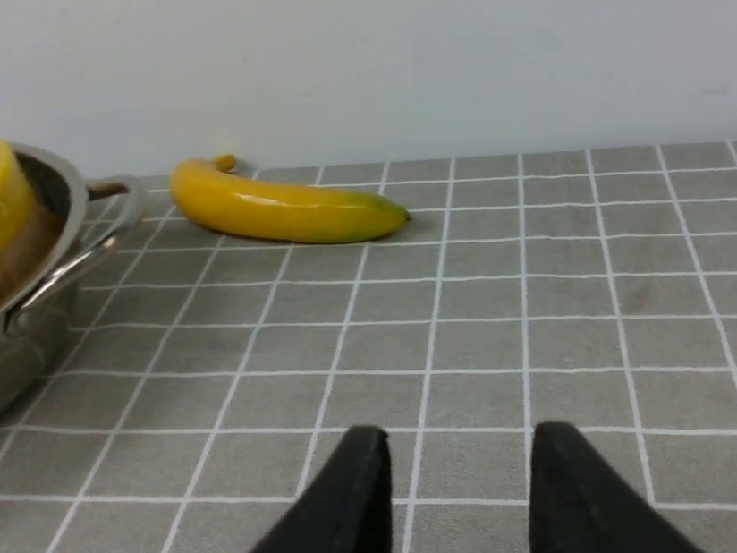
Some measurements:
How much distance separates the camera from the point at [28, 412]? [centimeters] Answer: Estimated at 41.8 cm.
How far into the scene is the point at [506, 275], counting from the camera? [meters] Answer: It's roughly 0.456 m from the lens.
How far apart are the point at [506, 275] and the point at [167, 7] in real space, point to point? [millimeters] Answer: It's about 292 mm.
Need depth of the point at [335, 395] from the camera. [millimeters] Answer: 394 mm, roughly.
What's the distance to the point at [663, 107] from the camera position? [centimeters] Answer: Looks like 55.1 cm.
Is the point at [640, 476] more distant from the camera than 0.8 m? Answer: no
